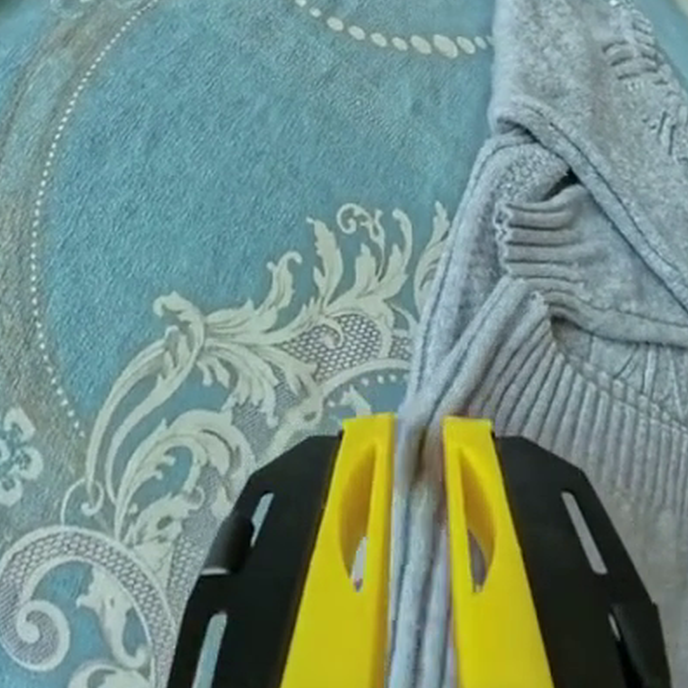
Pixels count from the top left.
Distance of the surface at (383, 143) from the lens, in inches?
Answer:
12.7
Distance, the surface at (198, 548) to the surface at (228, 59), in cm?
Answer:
29.1
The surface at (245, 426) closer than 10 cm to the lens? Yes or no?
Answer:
no
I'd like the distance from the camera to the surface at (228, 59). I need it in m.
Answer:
0.292
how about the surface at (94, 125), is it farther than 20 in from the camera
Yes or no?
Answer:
no
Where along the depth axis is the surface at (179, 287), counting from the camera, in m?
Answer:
0.255
